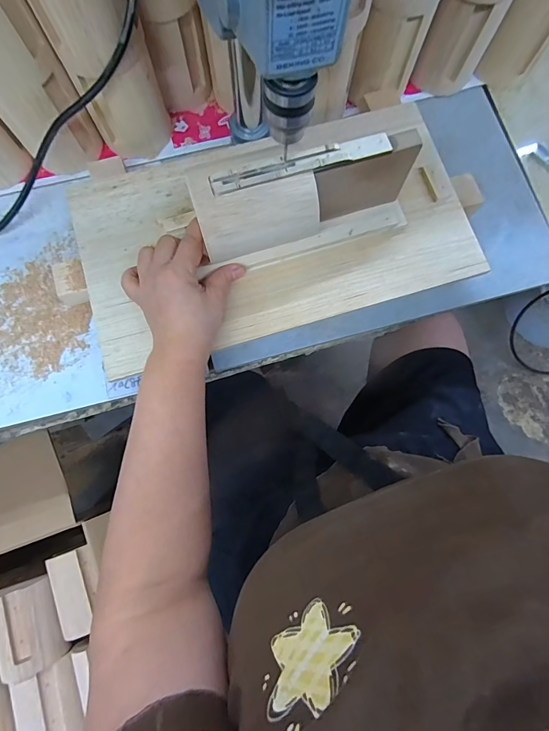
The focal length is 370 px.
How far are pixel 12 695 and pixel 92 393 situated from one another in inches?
16.24

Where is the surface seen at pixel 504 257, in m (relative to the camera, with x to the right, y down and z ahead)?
(0.249, -0.116, 0.403)

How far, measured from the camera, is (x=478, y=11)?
1.195 ft

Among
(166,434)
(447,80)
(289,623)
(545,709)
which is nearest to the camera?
(545,709)

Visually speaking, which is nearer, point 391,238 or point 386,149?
point 386,149

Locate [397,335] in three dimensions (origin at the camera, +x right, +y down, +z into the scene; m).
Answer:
(0.194, -0.047, 0.589)

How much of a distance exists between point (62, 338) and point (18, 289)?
0.254ft

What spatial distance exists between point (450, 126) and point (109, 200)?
406 mm

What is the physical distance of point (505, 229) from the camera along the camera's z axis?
0.416m

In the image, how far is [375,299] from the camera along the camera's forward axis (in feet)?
1.190

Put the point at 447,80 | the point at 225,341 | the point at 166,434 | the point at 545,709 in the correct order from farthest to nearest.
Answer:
the point at 447,80 > the point at 225,341 > the point at 166,434 > the point at 545,709

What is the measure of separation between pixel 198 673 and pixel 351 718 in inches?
4.13

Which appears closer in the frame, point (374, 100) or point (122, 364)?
point (122, 364)

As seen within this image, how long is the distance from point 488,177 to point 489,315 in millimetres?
716

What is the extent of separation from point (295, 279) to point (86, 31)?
259 millimetres

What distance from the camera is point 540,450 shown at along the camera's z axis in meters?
1.038

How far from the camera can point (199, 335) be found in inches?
12.22

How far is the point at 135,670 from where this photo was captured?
7.82 inches

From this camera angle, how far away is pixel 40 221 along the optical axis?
41.5 centimetres

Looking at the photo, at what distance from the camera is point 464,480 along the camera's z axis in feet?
0.731

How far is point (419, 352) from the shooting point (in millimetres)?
505

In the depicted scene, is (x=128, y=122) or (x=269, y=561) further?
(x=128, y=122)

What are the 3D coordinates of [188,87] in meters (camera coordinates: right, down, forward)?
(-0.097, -0.313, 0.420)
